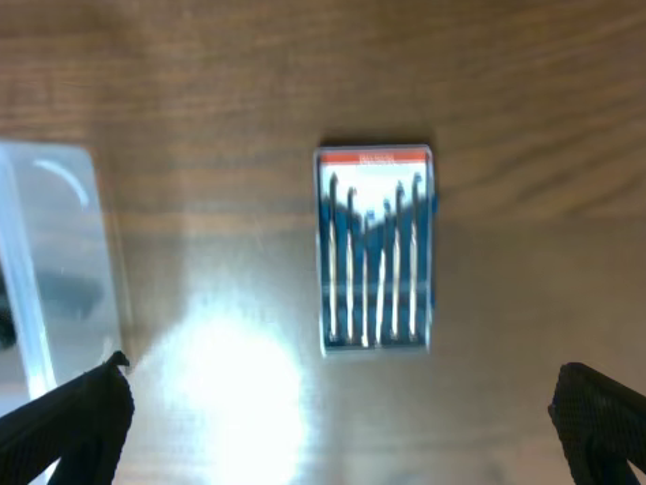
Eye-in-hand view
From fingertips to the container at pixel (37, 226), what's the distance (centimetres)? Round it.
27
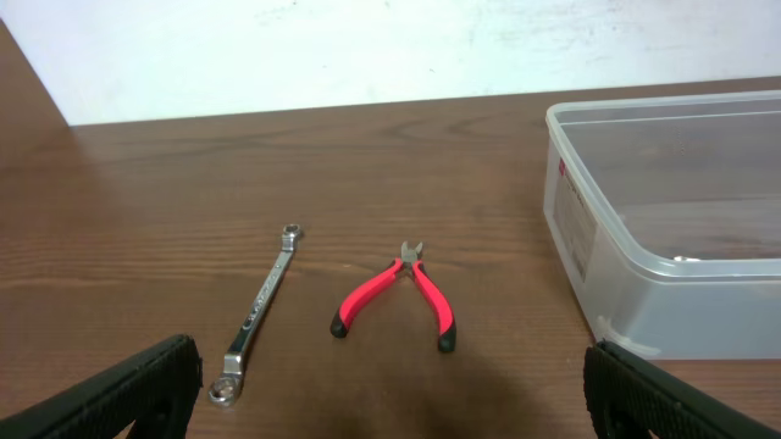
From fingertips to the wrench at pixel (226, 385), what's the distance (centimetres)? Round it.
21
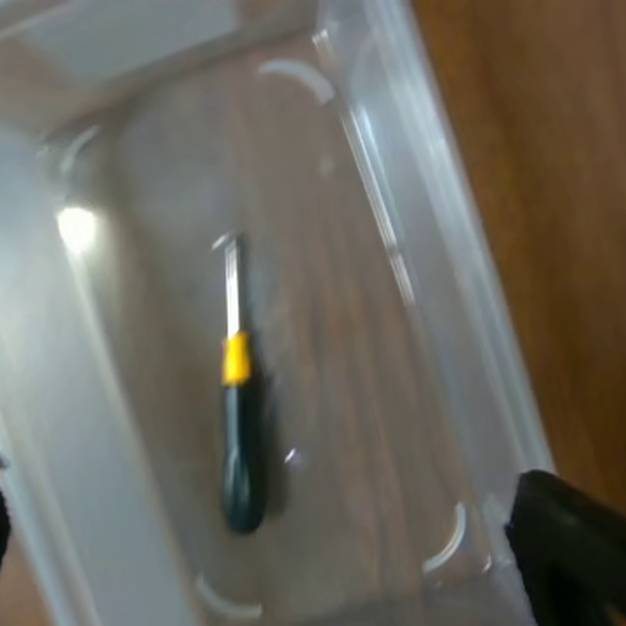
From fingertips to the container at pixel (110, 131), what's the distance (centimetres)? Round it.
24
